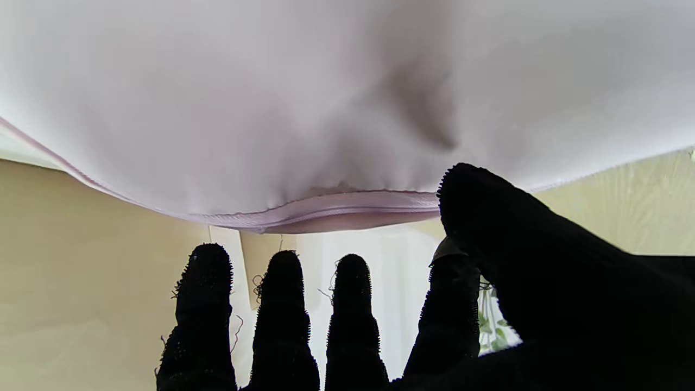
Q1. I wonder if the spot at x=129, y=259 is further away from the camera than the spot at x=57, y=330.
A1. Yes.

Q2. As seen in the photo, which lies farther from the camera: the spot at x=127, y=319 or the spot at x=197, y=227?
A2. spot at x=197, y=227

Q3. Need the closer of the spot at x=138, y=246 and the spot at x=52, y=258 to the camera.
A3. spot at x=52, y=258

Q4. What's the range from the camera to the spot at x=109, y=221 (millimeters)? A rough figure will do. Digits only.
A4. 270

